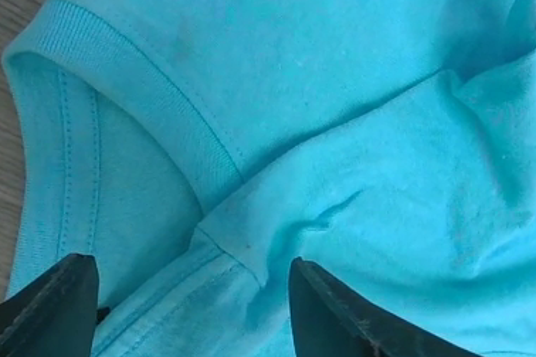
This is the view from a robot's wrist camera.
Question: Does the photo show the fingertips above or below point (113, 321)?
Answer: above

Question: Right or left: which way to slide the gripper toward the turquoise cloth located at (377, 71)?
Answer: right

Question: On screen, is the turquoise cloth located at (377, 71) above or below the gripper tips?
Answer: above

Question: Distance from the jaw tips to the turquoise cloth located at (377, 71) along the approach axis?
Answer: approx. 7.5 centimeters

